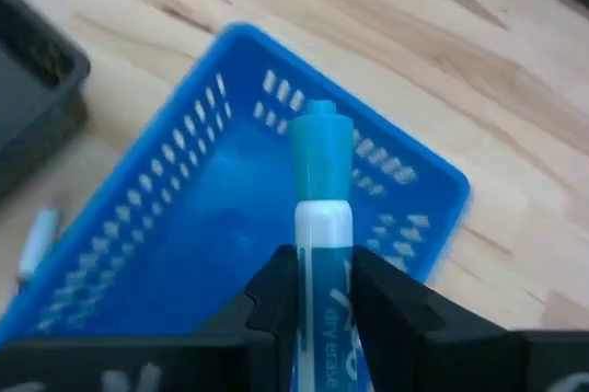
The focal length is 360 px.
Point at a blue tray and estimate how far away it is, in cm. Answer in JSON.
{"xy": [182, 226], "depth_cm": 17.2}
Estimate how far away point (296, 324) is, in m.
0.087
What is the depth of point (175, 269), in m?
0.169
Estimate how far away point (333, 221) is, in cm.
9.1
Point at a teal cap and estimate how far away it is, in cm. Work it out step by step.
Position in the image: (321, 129)
Opposite edges: (320, 101), (320, 198)
Size in pixels = 198 − 101 = 97 px
True size ≈ 2.6 cm
Depth = focal length × true size / size in pixels = 360 × 2.6 / 97 = 9.6 cm
